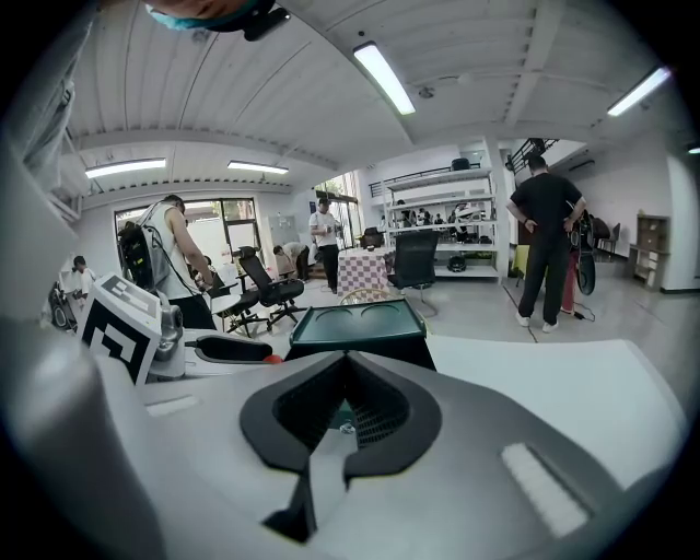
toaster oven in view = False.
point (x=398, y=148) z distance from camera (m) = 3.0
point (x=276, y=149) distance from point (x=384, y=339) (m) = 3.5
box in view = True.
